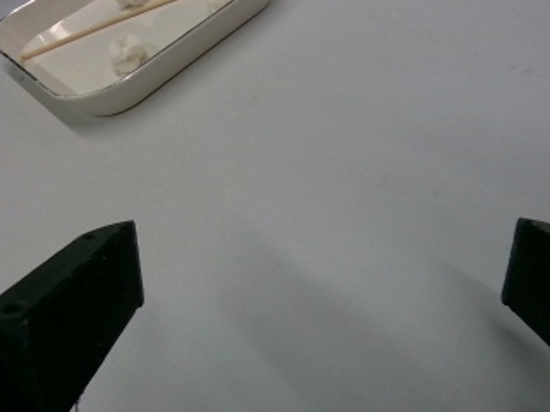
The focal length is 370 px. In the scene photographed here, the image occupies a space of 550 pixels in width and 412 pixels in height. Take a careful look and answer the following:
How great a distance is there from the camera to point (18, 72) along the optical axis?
0.24m

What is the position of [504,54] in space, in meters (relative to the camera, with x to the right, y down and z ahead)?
(0.099, -0.066, 0.157)

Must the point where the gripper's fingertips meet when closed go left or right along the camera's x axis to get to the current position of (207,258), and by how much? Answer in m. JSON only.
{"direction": "left", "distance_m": 0.036}

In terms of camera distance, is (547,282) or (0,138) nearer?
(547,282)

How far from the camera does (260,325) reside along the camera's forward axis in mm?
113

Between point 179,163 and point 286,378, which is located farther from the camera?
point 179,163

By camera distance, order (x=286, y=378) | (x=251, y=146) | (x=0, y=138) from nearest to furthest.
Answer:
(x=286, y=378) → (x=251, y=146) → (x=0, y=138)

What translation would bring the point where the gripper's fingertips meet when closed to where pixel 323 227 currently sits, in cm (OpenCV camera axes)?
(0.5, 0.1, 1.6)

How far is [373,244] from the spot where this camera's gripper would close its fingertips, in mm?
22

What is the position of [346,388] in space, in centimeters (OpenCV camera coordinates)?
(1.9, 4.8, 9.8)

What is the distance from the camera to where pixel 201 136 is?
16.9cm

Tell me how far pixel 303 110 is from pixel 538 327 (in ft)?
0.39

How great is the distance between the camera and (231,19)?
0.677 ft

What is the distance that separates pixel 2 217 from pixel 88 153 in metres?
0.04

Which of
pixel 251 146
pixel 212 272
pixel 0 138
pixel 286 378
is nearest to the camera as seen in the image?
pixel 286 378

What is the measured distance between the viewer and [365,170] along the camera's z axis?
0.452 ft

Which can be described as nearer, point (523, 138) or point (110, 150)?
point (523, 138)

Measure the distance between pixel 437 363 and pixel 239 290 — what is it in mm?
61

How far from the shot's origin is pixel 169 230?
0.14 m

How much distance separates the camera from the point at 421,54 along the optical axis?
169 millimetres

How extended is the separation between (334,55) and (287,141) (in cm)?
5.9

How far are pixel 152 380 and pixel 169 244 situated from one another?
0.05 metres

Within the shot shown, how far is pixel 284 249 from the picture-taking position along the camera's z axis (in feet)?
0.41

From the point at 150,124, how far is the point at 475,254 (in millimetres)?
151

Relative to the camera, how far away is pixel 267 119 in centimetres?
16.6

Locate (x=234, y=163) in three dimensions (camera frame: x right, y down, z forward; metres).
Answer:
(-0.017, -0.017, 0.154)

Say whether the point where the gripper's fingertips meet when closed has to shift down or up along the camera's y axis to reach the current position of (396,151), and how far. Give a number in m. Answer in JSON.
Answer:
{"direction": "up", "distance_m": 0.027}
